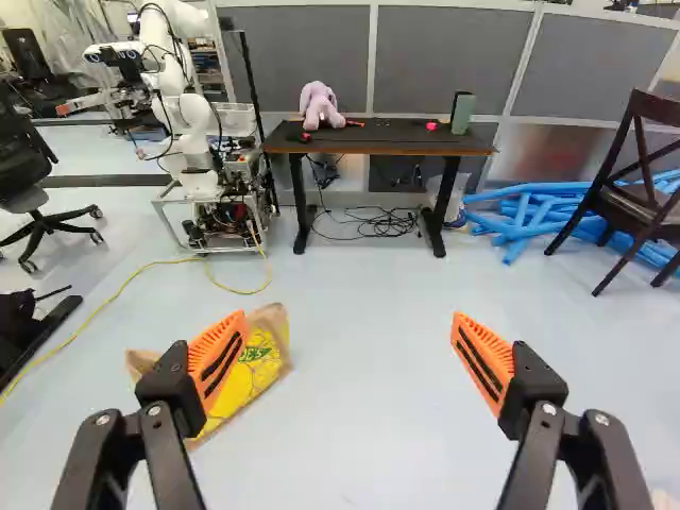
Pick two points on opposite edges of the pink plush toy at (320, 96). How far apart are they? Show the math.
Actual size ~ 22.8 cm
Edges: (319, 80), (322, 121)
Size in pixels = sqrt((322 - 319)**2 + (121 - 80)**2) = 41 px
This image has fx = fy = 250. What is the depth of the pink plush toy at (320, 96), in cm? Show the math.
Depth = focal length * actual size / size in pixels = 250 * 22.8 / 41 = 139.0 cm
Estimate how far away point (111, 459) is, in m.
0.093
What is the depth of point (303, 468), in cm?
79.7
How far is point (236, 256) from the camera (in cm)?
156.9
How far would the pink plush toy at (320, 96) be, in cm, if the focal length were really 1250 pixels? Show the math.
Depth = focal length * actual size / size in pixels = 1250 * 22.8 / 41 = 695.1 cm
